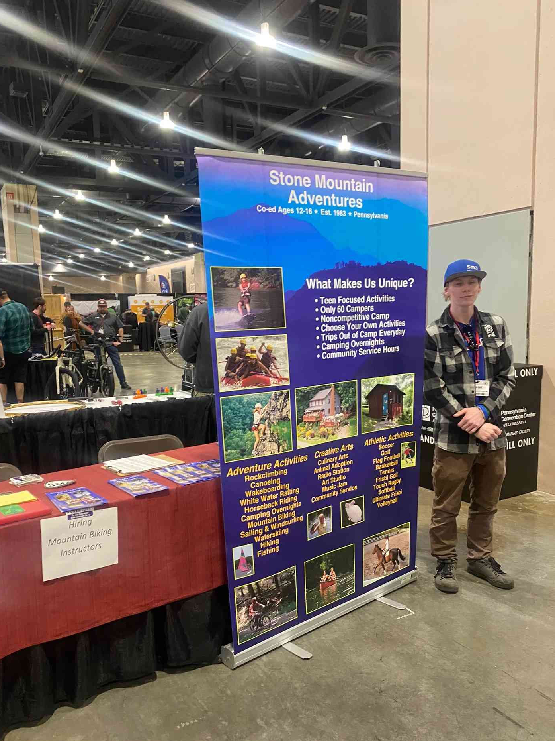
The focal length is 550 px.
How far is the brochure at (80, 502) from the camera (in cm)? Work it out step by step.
Edge pixels: (55, 507), (105, 499)
Physical size ≈ 17.6 cm
Size in the image = sqrt((105 - 55)^2 + (507 - 499)^2) = 51 px
Depth = focal length * physical size / size in the image = 550 * 17.6 / 51 = 189.8 cm
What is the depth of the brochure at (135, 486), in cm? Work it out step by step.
Edge pixels: (108, 483), (168, 489)
Physical size ≈ 22.5 cm
Size in the image = sqrt((168 - 108)^2 + (489 - 483)^2) = 60 px
Depth = focal length * physical size / size in the image = 550 * 22.5 / 60 = 206.2 cm
